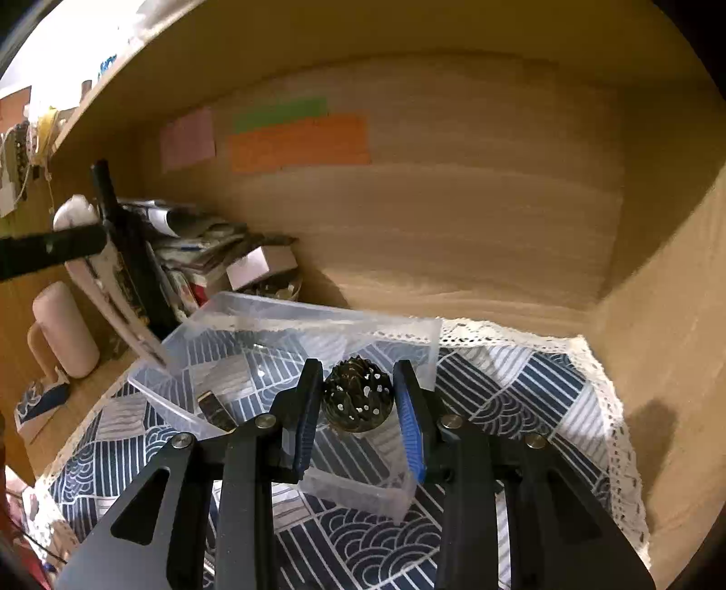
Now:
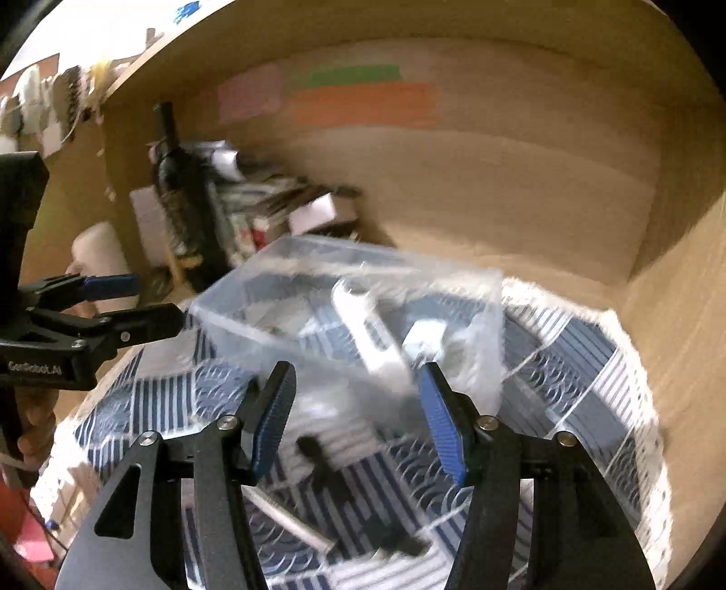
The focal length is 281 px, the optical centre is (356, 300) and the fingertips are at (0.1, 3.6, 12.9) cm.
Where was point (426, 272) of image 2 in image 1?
[367, 320]
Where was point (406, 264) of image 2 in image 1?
[345, 314]
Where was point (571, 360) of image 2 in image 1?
[534, 399]
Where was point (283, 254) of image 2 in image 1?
[222, 311]
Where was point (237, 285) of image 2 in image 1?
[181, 344]
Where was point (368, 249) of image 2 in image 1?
[300, 305]
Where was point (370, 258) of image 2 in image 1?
[307, 312]
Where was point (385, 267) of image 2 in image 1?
[323, 320]
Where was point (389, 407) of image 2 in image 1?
[322, 478]
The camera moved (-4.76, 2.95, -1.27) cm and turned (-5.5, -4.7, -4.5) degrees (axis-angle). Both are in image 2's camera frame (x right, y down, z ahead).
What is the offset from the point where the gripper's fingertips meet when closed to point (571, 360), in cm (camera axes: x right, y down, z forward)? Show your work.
Same point in image 1: (534, 399)
Lens distortion: too large to triangulate
Depth ≈ 23.8 cm
Right of the camera ≈ 23.7 cm
Down from the camera ≈ 6.5 cm
Offset = (right, down, depth) - fingertips = (23.7, 6.5, 23.8) - (0.1, 3.6, 12.9) = (23.6, 2.9, 10.9) cm
If I closed now, would that point be between the fingertips? no
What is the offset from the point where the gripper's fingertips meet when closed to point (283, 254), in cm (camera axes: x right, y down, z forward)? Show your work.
Same point in image 1: (222, 311)
Lens distortion: too large to triangulate
Depth ≈ 33.9 cm
Right of the camera ≈ -9.2 cm
Down from the camera ≈ -5.8 cm
Offset = (right, down, depth) - fingertips = (-9.2, -5.8, 33.9) - (0.1, 3.6, 12.9) = (-9.3, -9.4, 21.0) cm
If I closed now, would that point be between the fingertips? no
